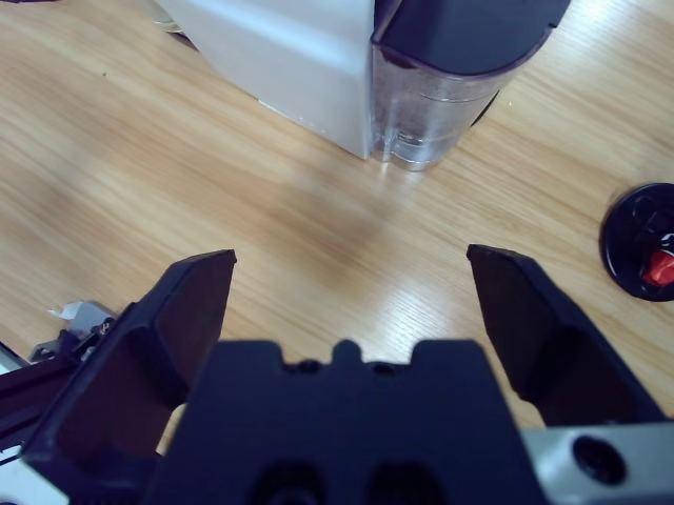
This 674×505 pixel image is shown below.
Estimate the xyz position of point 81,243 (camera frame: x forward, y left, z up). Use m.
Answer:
(0.337, 0.288, 0.026)

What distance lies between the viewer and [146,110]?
1.074 feet

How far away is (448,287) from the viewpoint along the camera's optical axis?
0.310 m

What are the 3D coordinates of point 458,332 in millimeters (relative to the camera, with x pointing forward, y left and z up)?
(310, -111, -65)

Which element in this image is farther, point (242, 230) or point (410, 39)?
point (242, 230)

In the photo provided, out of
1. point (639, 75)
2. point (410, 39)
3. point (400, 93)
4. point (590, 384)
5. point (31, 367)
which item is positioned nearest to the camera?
point (590, 384)

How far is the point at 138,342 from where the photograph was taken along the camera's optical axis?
7.1cm

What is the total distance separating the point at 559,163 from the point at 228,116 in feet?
1.087

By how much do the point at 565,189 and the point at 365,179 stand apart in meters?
0.191

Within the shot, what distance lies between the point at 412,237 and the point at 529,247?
0.112m

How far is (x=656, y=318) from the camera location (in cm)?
29.5

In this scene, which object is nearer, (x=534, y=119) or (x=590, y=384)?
(x=590, y=384)

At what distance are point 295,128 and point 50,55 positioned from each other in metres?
0.299

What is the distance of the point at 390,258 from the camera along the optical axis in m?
0.313

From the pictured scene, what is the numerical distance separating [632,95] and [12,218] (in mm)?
665

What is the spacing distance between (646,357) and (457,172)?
10.13 inches

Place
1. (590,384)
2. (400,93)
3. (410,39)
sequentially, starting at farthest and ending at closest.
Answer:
(400,93) > (410,39) > (590,384)

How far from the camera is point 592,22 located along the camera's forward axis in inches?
11.41

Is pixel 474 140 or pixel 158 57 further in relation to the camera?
pixel 158 57

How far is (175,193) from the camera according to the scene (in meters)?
0.328

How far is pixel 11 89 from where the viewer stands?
339mm

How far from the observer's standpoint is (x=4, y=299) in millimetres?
347

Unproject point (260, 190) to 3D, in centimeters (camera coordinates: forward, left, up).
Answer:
(32.1, 8.8, 7.8)
